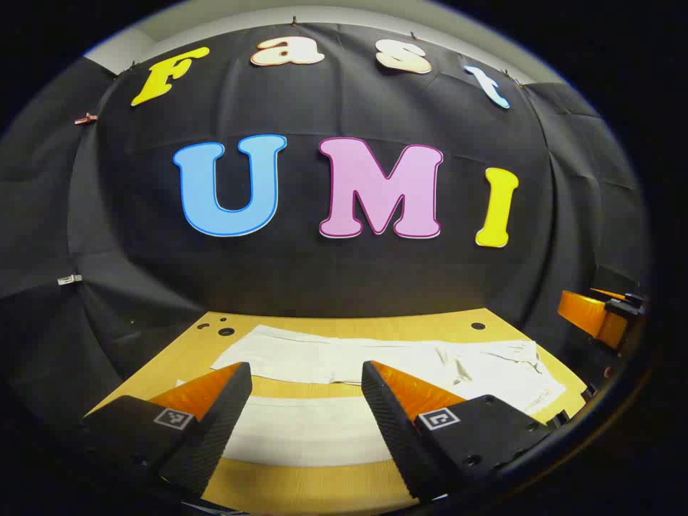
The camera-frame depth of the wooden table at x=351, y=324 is 70 cm.
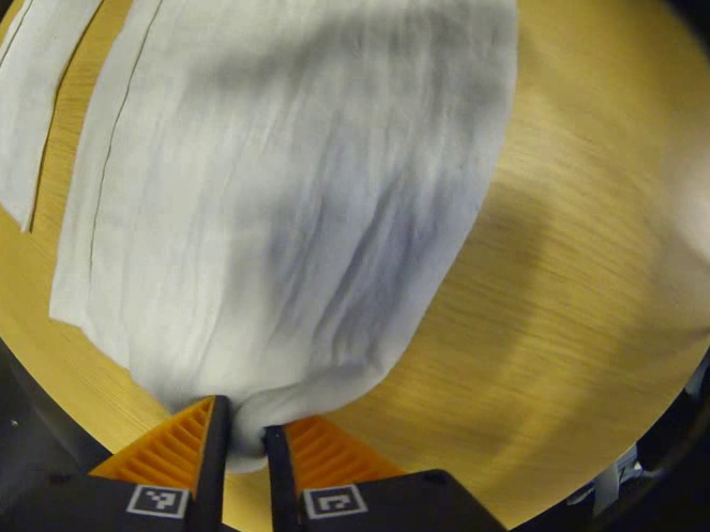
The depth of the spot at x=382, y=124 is 10 cm.
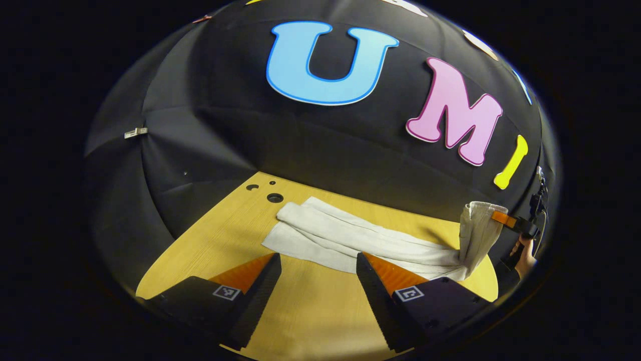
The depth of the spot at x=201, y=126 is 43 cm.
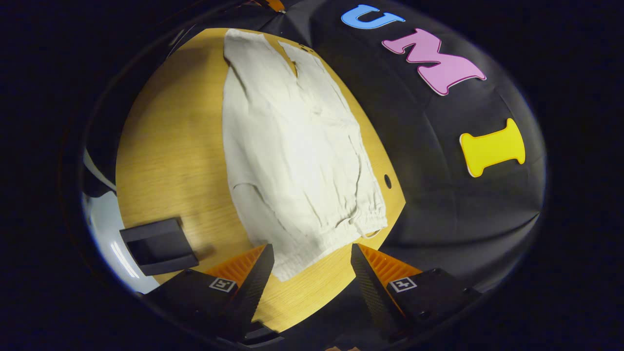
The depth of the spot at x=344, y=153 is 35 cm.
